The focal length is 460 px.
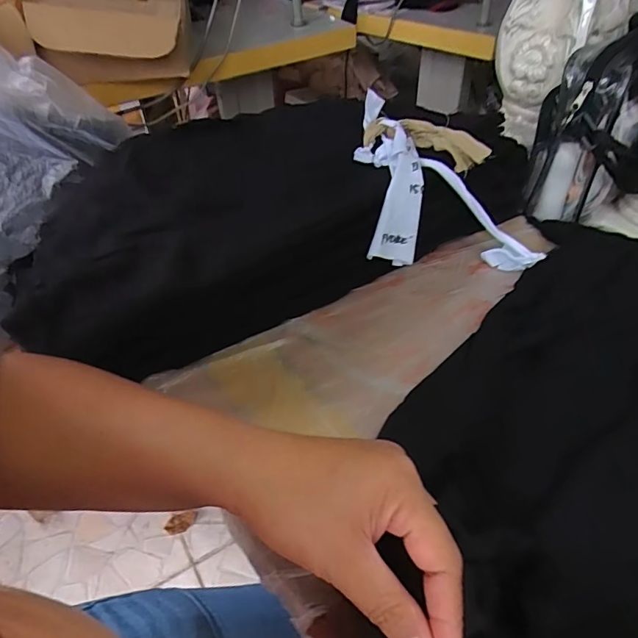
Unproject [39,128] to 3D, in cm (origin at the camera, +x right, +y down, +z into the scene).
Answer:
(-35.3, -24.1, 57.7)

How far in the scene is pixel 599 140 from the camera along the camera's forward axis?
47.3cm

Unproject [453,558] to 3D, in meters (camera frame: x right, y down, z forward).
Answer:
(0.056, 0.099, 0.189)

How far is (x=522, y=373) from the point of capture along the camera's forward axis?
1.267 feet

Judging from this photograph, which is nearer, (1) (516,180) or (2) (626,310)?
(2) (626,310)

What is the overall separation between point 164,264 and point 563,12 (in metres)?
0.531

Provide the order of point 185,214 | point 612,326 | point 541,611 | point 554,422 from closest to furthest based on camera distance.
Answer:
point 541,611
point 554,422
point 612,326
point 185,214

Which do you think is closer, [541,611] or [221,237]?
[541,611]

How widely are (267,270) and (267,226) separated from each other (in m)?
0.049

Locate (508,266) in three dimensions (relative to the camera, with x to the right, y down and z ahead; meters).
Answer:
(0.208, -0.058, 0.502)

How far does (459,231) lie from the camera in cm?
53.2

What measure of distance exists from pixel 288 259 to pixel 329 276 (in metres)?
0.065

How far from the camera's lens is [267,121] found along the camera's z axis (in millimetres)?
592

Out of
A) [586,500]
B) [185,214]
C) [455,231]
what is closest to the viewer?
[586,500]

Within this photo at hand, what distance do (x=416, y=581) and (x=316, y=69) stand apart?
1354mm

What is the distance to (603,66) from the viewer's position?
1.529 ft

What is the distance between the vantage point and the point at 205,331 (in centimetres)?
41.2

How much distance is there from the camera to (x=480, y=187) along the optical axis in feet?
1.694

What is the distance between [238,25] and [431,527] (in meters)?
0.865

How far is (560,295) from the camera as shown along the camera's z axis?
0.437 meters

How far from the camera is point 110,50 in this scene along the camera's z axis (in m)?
0.581

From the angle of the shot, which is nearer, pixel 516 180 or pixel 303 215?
pixel 303 215

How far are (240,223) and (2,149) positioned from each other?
37.5 cm
